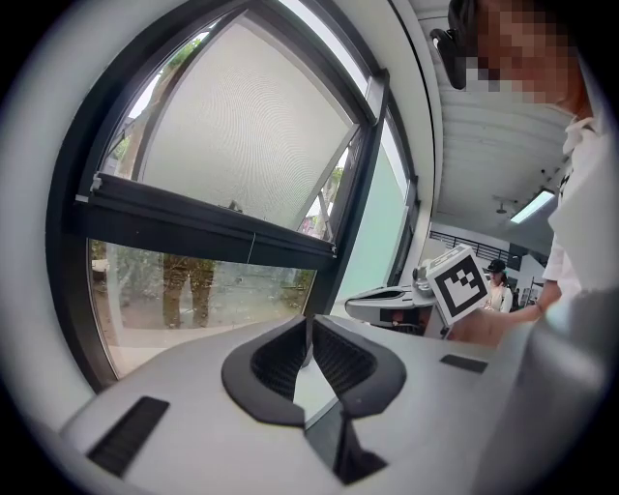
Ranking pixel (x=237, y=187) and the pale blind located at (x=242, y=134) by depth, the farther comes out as pixel (x=237, y=187).
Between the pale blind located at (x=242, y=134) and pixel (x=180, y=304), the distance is 0.727 m.
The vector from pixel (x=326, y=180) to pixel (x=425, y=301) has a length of 0.776 m.
